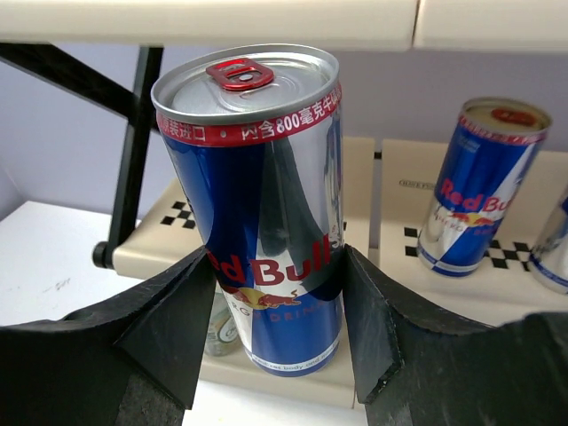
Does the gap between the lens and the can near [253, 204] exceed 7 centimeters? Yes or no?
yes
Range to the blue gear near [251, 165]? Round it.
The camera can't see the blue gear from here.
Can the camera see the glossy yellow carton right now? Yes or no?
no
